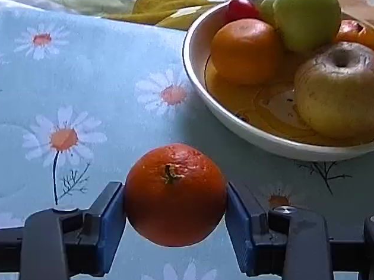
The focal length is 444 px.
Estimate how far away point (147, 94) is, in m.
0.367
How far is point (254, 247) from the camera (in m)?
0.103
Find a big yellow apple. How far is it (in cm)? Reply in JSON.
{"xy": [341, 90], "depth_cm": 28.9}
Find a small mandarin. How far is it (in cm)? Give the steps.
Pixel: (176, 195)
Endpoints: (146, 239), (203, 153)
Span in pixels = √((203 - 146)² + (239 - 153)²) = 103 px
True span ≈ 3.4 cm
Depth = focal length × true span / span in pixels = 444 × 3.4 / 103 = 14.7 cm
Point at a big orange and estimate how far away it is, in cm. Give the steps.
Pixel: (246, 50)
Endpoints: (215, 34), (280, 70)
Span in pixels = √((280 - 215)² + (70 - 34)²) = 74 px
True span ≈ 6.0 cm
Depth = focal length × true span / span in pixels = 444 × 6.0 / 74 = 36.0 cm
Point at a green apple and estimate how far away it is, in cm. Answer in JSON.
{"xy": [306, 16], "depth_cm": 32.5}
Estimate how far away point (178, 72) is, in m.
0.387
